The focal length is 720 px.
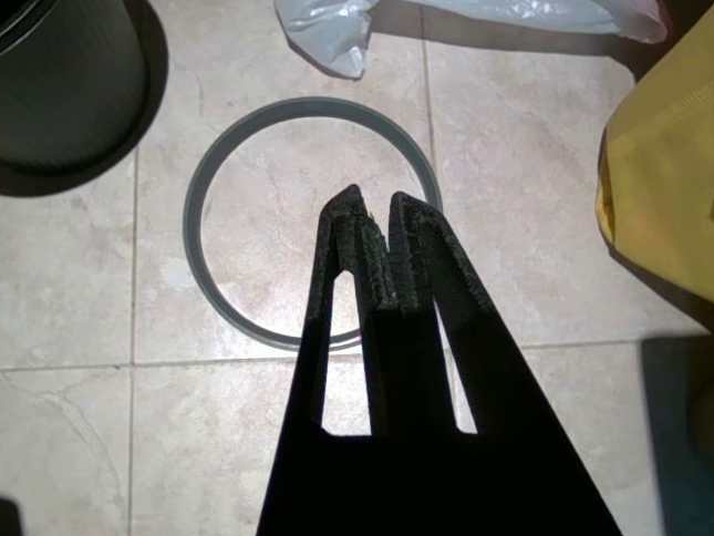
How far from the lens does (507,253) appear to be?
0.708 m

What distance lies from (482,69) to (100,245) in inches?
17.00

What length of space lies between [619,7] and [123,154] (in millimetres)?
507

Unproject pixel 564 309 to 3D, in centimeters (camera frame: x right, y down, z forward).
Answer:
(19.9, 3.9, 69.8)

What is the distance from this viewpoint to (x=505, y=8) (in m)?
0.686

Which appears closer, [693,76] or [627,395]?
[693,76]

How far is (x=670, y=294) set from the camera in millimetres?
705

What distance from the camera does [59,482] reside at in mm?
662

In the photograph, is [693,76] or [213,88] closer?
[693,76]

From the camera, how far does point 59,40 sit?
515 millimetres

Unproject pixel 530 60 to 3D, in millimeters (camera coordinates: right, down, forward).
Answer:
(180, -218, 743)

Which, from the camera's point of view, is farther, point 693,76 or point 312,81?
point 312,81

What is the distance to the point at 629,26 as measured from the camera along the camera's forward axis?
674mm

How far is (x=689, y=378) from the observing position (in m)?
0.691

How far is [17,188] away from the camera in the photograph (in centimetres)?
71.9

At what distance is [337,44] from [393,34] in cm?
7.6

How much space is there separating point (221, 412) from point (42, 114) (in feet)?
1.022

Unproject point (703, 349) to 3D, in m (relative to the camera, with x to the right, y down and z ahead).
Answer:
(0.330, 0.077, 0.695)

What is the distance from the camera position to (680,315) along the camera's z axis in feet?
2.302

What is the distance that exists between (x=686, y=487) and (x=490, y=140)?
37.5cm

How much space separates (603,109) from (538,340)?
0.249m
